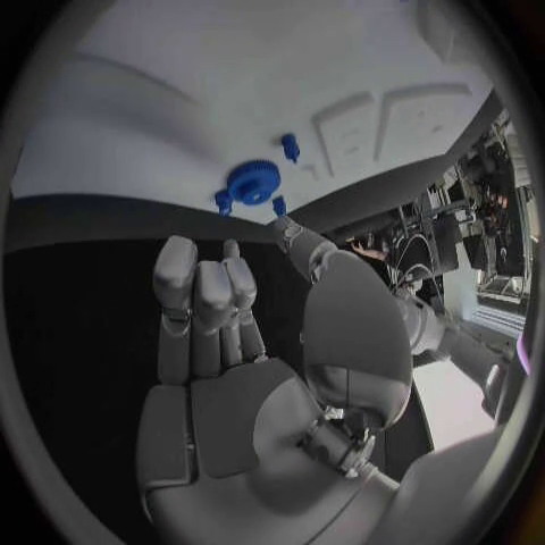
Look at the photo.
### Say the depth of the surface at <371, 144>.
12.5 centimeters

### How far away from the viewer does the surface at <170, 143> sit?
8.4 centimeters

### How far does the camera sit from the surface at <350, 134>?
10.9 centimeters

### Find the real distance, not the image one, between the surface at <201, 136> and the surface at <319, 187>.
19.3 centimeters

